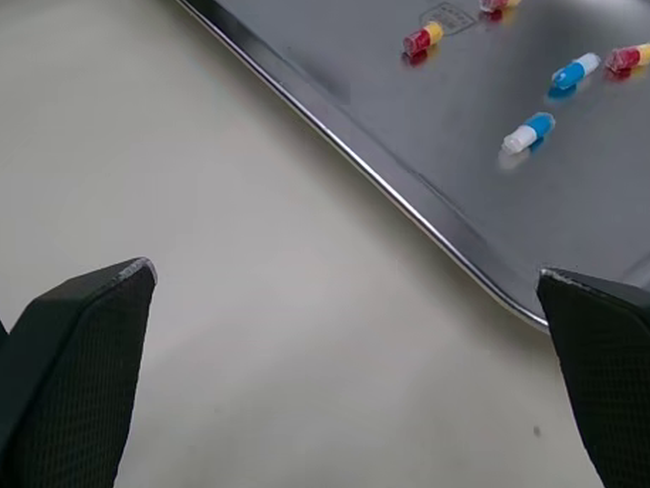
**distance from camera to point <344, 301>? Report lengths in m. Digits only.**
0.168

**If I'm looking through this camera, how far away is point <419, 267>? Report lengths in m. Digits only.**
0.174

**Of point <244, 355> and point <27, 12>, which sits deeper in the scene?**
point <27, 12>

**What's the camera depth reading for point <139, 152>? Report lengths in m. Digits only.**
0.201

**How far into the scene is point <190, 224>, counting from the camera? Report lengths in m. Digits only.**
0.183

